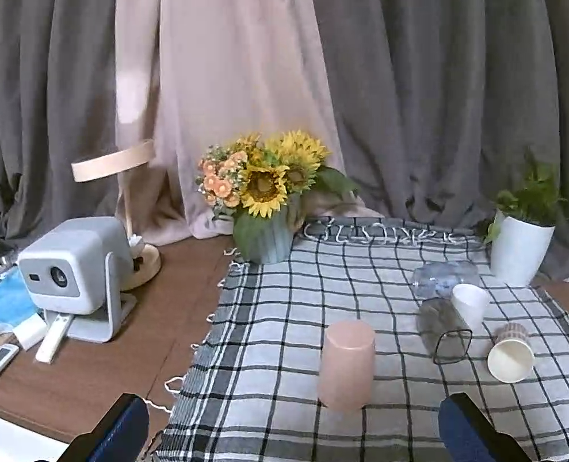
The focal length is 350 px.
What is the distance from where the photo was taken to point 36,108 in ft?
2.37

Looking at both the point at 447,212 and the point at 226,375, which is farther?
the point at 447,212

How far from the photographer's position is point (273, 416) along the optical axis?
0.40 metres

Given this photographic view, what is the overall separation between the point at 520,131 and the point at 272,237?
0.61m

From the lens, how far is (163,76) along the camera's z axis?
73.0 cm

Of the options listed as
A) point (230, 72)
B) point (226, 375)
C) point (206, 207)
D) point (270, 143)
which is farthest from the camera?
point (206, 207)

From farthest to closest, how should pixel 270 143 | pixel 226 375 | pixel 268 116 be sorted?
pixel 268 116 > pixel 270 143 > pixel 226 375

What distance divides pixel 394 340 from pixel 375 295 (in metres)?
0.13

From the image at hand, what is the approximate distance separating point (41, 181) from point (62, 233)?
472 mm

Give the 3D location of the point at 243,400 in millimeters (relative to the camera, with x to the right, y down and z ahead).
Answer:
(-56, 220, 421)

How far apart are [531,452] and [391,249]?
0.56 meters

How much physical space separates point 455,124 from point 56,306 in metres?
0.85

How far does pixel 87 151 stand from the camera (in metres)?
0.80

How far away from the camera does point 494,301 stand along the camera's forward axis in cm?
60.3

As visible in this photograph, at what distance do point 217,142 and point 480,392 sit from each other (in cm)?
70.3

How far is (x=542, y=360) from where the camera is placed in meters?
0.44

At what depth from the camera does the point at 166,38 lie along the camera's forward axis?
2.243 feet

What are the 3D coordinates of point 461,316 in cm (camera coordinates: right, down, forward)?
(27.5, 12.4, 48.7)

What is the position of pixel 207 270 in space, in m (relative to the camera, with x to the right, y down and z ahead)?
(-0.165, 0.084, 0.748)

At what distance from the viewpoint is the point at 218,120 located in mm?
752

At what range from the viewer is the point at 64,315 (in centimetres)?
56.2

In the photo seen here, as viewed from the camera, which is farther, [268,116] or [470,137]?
[268,116]

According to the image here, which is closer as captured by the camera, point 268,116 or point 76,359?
point 76,359
